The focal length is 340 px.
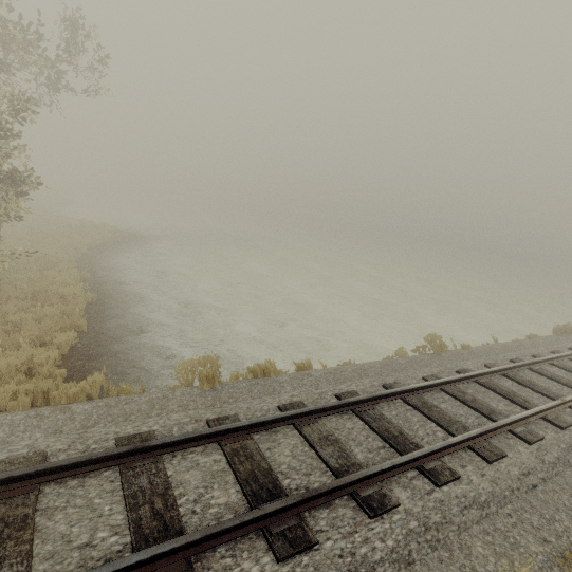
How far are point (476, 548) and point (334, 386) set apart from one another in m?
3.72

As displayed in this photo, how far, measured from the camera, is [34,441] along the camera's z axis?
15.3 feet

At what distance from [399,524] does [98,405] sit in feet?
16.7

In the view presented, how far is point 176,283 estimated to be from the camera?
15.9 metres

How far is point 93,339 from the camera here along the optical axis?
29.9 feet

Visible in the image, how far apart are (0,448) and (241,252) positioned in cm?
2333

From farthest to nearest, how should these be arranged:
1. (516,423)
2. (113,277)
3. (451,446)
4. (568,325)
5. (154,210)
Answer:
(154,210) > (568,325) > (113,277) > (516,423) > (451,446)

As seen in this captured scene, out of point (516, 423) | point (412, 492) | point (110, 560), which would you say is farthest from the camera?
point (516, 423)

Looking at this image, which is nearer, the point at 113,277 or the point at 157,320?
the point at 157,320

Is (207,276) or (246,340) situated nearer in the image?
(246,340)

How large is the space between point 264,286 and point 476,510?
14.8m

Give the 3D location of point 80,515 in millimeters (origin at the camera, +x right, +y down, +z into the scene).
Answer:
(-2358, 2635, 3672)

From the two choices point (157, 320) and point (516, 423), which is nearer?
point (516, 423)

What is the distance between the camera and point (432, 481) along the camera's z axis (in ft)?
16.8

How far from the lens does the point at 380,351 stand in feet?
41.9

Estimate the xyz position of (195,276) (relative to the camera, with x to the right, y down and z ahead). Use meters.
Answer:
(-4.88, -0.48, 17.89)

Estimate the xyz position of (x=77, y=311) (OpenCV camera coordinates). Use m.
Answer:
(-6.34, 0.78, 10.00)

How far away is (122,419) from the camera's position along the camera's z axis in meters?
5.51
